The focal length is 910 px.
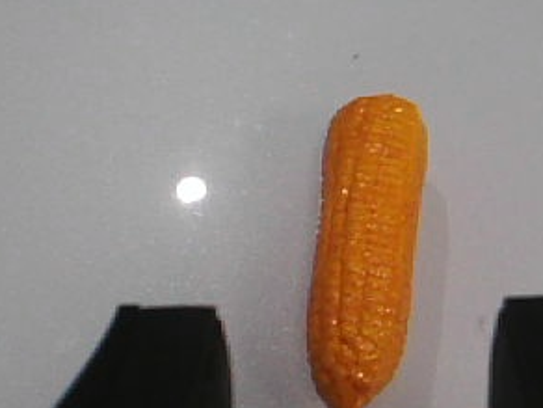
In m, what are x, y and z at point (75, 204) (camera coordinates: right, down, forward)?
(-0.087, -0.001, 0.421)

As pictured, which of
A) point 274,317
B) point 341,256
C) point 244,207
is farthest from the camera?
point 244,207

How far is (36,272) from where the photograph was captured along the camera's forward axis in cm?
40.5

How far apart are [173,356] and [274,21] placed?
38.2 cm

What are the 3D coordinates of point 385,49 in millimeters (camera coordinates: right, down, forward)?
(57, -78, 454)

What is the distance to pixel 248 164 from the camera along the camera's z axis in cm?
42.5

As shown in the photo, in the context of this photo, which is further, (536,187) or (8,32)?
(8,32)

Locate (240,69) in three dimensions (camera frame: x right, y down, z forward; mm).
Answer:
(-15, -67, 454)

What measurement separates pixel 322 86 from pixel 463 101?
6.9 centimetres

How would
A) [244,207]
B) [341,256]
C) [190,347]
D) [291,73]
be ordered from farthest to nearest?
[291,73] > [244,207] > [341,256] > [190,347]

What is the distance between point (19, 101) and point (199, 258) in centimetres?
12.7

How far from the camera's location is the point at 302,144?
42.8 cm

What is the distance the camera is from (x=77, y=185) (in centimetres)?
42.6

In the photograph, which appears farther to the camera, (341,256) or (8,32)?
(8,32)

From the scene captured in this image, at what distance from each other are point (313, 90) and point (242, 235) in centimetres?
8.5

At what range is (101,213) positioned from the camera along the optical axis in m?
0.418

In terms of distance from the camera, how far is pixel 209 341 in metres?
0.106

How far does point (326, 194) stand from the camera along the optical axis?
1.221 feet

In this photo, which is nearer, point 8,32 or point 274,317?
point 274,317

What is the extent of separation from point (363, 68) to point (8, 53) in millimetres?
179

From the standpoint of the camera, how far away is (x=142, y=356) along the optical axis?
104mm

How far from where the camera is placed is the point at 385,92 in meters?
0.440
